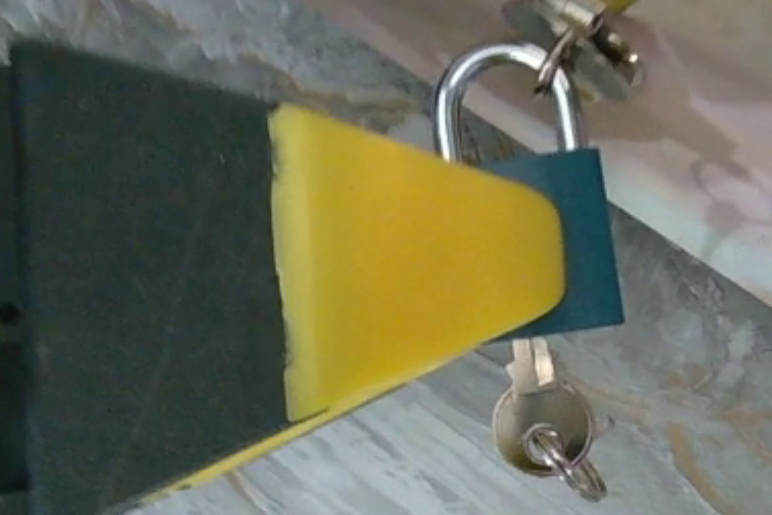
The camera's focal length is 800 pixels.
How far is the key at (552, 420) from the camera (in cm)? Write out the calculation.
Actual size ≈ 1.5 cm
Edge pixels: (492, 431), (591, 414)
Size in the image = sqrt((591 - 492)^2 + (431 - 414)^2) = 100 px
Distance = focal length * actual size / size in the image = 800 * 1.5 / 100 = 12.0 cm
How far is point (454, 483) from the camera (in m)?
0.22
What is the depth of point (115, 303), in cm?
8.9
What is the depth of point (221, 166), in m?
0.09
